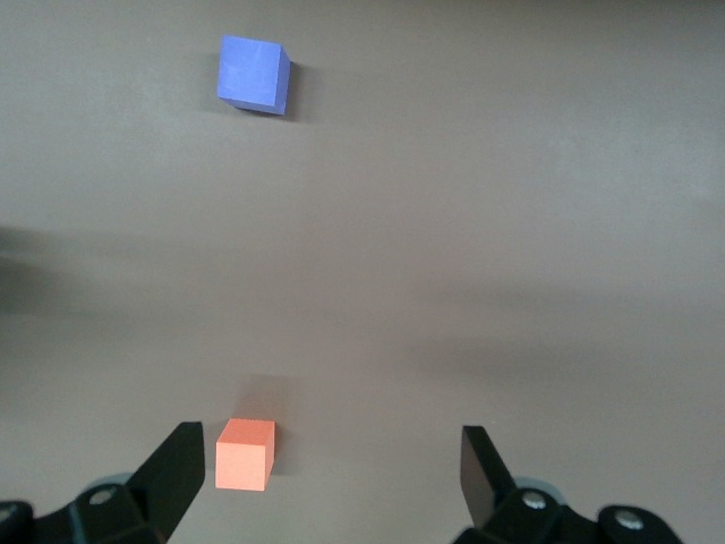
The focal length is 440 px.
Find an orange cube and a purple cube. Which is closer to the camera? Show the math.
Orange cube: pixel (245, 456), depth ≈ 53.4 cm
Purple cube: pixel (252, 74), depth ≈ 44.1 cm
Compare the depths: 44.1 < 53.4
Closer: purple cube
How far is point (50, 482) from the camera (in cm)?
60.1
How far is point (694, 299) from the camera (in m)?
0.563
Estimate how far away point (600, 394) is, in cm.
58.8
